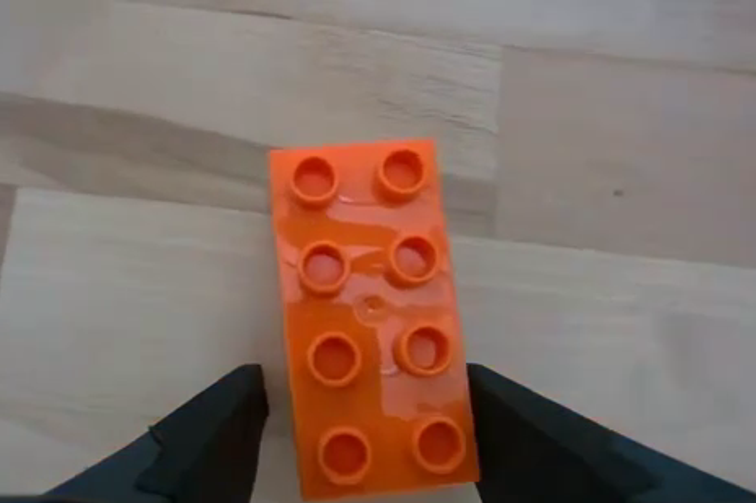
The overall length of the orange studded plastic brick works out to 62 mm.
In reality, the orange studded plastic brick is 31 mm wide.
